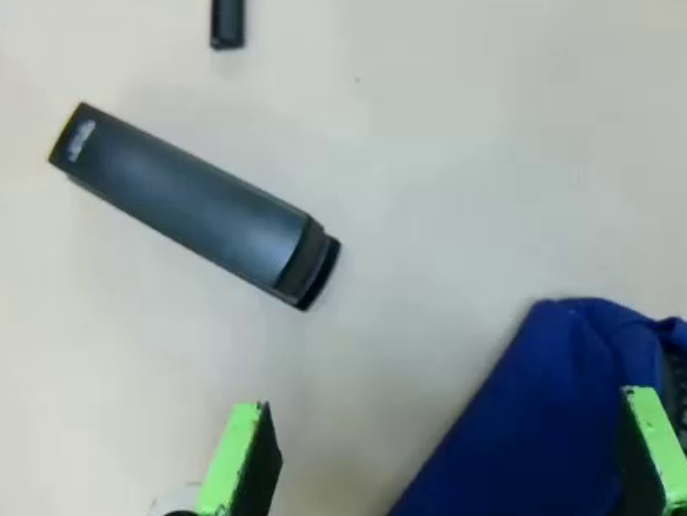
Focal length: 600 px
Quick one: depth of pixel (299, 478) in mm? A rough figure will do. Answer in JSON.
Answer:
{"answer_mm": 240}
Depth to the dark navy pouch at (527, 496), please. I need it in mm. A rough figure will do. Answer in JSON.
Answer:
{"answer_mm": 220}
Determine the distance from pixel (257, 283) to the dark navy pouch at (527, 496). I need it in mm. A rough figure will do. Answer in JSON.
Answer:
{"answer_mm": 133}
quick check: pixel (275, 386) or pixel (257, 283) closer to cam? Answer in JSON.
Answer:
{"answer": "pixel (257, 283)"}
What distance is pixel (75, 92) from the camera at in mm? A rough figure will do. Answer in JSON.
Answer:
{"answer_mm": 254}
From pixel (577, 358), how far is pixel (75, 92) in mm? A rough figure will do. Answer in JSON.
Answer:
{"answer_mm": 245}
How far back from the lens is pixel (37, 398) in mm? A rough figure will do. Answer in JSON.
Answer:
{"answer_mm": 241}
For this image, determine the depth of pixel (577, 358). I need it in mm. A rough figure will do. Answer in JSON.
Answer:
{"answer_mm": 226}
